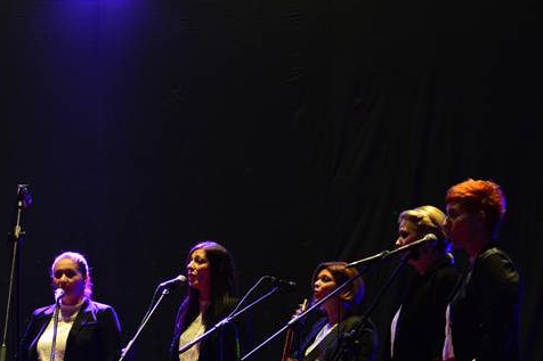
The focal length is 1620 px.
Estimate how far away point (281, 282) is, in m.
7.175
